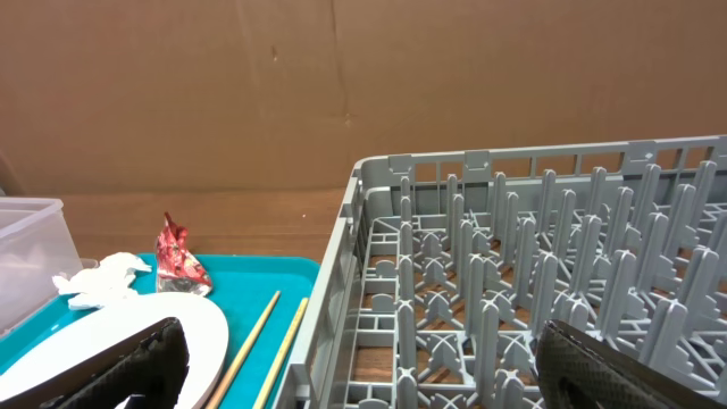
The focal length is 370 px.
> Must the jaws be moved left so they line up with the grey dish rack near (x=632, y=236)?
No.
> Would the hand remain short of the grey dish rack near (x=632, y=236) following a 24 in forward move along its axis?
No.
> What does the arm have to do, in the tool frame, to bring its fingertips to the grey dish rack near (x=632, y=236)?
11.0 in to the right, 4.6 in down, 10.2 in forward.
